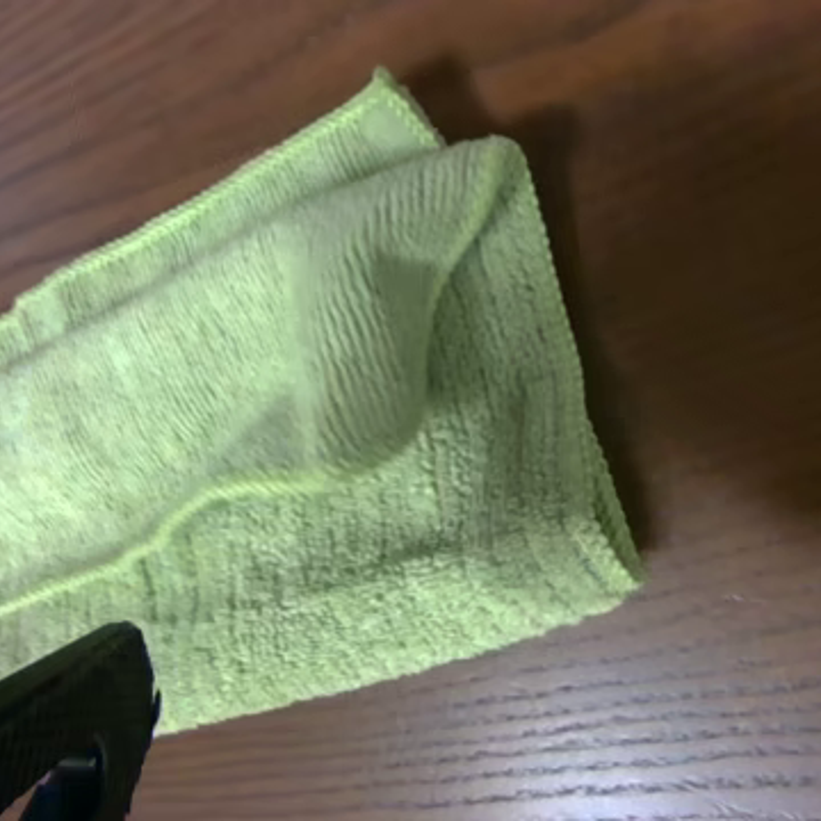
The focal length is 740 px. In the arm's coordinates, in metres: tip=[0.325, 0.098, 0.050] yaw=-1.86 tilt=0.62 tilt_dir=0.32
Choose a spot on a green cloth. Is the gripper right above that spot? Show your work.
Green cloth: pixel (249, 452)
Going straight down, the gripper lands at: (599, 607)
Error right in the image: about -0.074 m
Error up in the image: about 0.029 m
Image right, in the arm's axes = (cos(yaw), sin(yaw)) = (cos(-1.86), sin(-1.86)) = (-0.285, -0.958)
Image up, in the arm's axes = (-sin(yaw), cos(yaw)) = (0.958, -0.285)
Move = error right * image right + error up * image up = -0.074 * (-0.285, -0.958) + 0.029 * (0.958, -0.285) = (0.049, 0.063) m
New position = tip + move = (0.325, 0.098) + (0.049, 0.063) = (0.374, 0.161) m
Length of the move = sqrt(0.049^2 + 0.063^2) = 0.080 m
Lined up (within 0.02 m)? 0.080 >= 0.02, so no
